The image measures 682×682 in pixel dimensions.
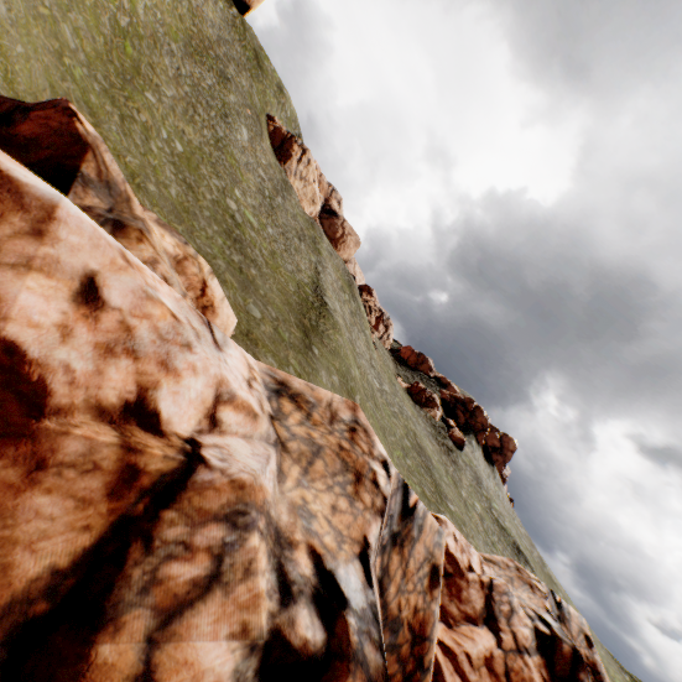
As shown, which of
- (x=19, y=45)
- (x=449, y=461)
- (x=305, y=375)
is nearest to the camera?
(x=19, y=45)

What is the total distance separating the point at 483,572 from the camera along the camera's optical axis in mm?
17474

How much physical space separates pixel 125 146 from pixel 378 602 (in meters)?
25.1

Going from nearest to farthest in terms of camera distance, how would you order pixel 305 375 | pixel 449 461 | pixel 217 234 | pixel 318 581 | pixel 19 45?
pixel 318 581, pixel 19 45, pixel 305 375, pixel 217 234, pixel 449 461

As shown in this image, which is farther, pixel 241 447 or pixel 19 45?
pixel 19 45

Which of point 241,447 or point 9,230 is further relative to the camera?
point 241,447

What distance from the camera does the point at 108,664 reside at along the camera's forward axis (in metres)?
3.55

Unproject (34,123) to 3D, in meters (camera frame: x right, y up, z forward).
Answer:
(-9.40, 6.68, 12.11)

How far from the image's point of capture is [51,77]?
17.2 meters

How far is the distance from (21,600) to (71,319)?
240 centimetres

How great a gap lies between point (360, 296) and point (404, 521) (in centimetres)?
5440

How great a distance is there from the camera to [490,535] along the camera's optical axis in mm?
46437

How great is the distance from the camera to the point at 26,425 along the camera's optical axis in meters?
3.51

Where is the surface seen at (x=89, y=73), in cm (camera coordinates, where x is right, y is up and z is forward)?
(-1359, 1448, 2129)

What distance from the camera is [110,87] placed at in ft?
75.8

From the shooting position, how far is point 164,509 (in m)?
4.20

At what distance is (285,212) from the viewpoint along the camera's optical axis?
1883 inches

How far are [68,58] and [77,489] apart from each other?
81.1ft

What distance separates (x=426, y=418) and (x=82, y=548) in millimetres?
57787

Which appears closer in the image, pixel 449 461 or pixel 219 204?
pixel 219 204

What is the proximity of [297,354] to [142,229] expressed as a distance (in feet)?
48.7

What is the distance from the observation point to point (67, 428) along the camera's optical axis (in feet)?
12.2

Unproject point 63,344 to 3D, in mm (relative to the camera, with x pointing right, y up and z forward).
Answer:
(-2625, -32, 3792)
